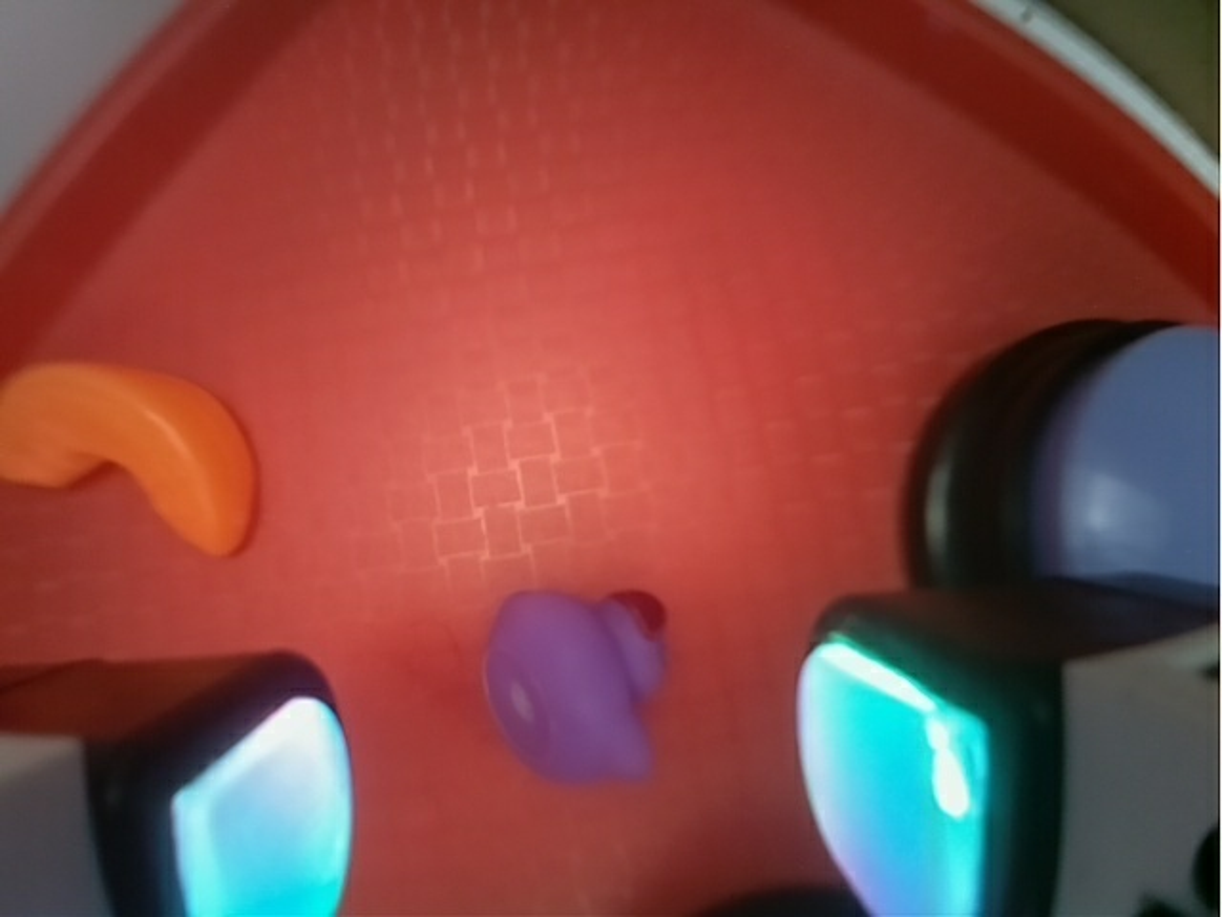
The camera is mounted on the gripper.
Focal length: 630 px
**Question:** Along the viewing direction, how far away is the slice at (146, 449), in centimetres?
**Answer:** 11.6 cm from the camera.

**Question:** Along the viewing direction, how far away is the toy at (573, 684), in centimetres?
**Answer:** 9.5 cm from the camera.

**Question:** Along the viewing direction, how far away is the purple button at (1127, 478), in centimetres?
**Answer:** 9.0 cm from the camera.

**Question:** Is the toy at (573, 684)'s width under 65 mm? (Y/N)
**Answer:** Y

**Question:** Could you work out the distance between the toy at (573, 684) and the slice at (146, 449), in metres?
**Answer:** That's roughly 0.092 m.

